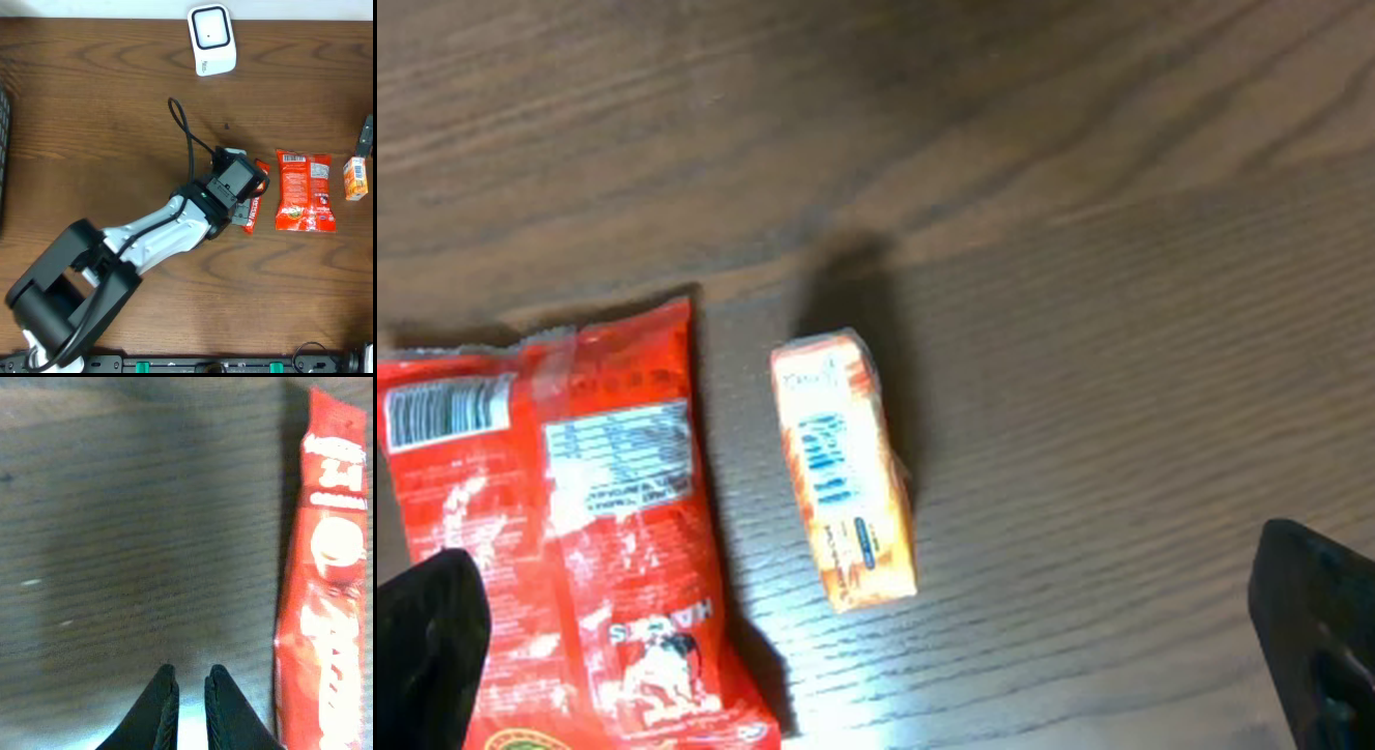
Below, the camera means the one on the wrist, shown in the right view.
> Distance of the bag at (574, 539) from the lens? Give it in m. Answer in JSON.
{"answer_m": 0.234}
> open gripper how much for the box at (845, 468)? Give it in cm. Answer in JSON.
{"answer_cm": 2.8}
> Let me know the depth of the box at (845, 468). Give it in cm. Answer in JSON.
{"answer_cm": 20.8}
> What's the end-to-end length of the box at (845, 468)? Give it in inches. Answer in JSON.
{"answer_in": 3.0}
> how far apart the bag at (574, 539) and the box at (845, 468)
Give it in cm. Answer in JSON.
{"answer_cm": 9.1}
